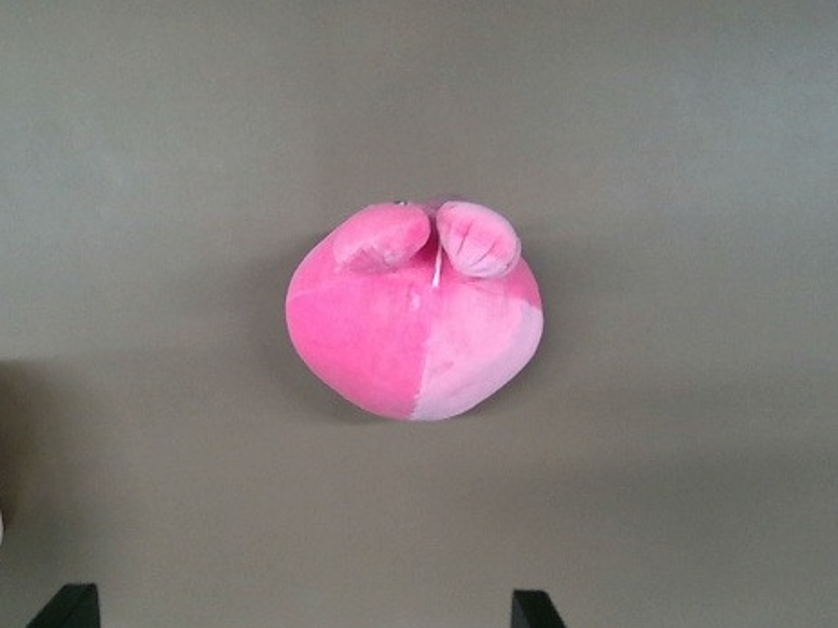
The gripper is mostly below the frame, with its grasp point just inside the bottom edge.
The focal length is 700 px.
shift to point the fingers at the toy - right: 49 millimetres; up: 52 millimetres
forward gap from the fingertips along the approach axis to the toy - 292 millimetres
